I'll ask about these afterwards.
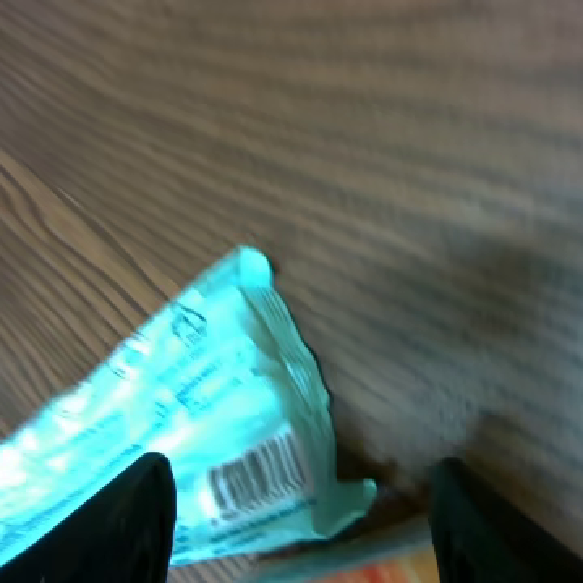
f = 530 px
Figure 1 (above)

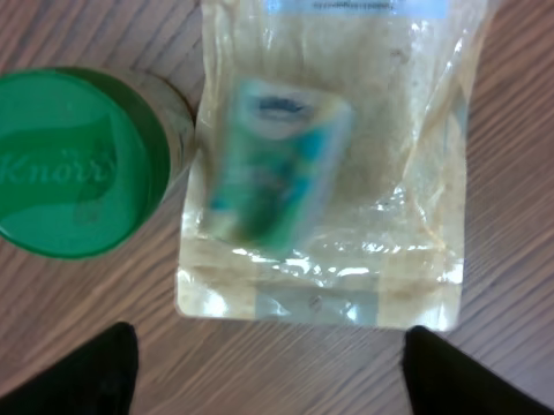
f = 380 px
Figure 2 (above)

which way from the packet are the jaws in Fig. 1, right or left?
right
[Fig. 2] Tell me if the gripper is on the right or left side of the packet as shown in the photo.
left
